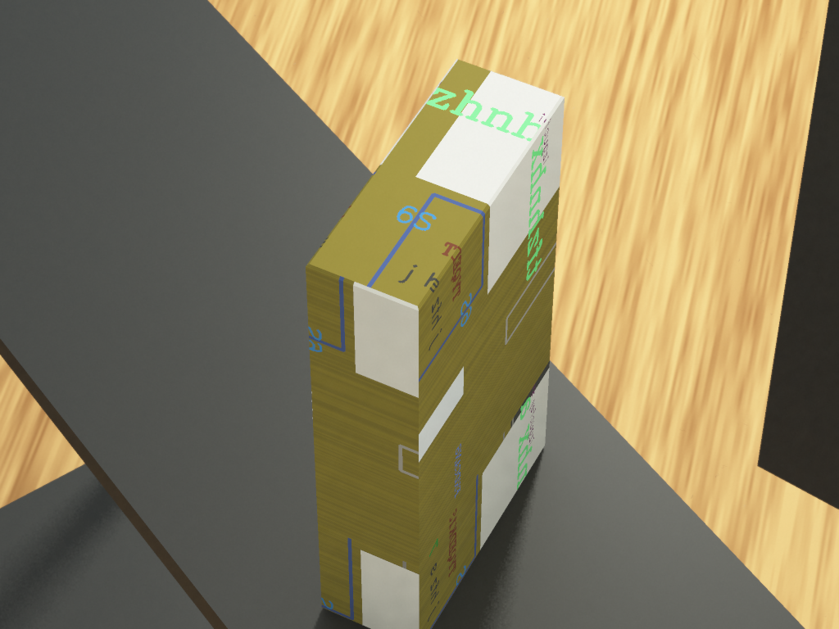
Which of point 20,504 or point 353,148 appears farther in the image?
point 353,148

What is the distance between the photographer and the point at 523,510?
0.91 meters

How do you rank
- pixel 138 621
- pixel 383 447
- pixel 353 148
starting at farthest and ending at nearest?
pixel 353 148 > pixel 138 621 > pixel 383 447

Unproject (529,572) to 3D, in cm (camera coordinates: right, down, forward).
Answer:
(3.6, 8.5, 89.7)

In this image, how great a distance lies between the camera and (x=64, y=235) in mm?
995

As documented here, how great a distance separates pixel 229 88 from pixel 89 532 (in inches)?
12.61

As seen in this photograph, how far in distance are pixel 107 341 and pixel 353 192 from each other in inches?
4.41

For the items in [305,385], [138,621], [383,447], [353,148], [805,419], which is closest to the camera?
[383,447]

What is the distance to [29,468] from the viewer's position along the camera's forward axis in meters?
1.33

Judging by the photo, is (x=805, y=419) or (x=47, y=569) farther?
(x=47, y=569)

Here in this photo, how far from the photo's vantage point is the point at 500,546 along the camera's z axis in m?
0.90

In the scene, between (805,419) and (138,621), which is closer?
(805,419)

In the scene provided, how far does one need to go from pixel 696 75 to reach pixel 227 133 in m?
0.53

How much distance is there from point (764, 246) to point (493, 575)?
0.56m

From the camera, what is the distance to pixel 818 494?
1.19 meters

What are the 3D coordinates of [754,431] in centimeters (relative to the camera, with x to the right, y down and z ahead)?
(16.5, 5.8, 134.3)

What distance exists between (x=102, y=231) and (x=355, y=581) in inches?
7.82

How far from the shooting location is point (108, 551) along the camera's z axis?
1.28 m

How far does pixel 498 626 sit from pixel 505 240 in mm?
148

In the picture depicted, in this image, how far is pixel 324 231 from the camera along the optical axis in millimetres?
996

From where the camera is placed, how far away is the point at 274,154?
3.351ft

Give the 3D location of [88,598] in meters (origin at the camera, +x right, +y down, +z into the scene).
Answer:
(-0.153, 0.132, 1.264)

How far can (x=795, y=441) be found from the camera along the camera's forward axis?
1.17 metres
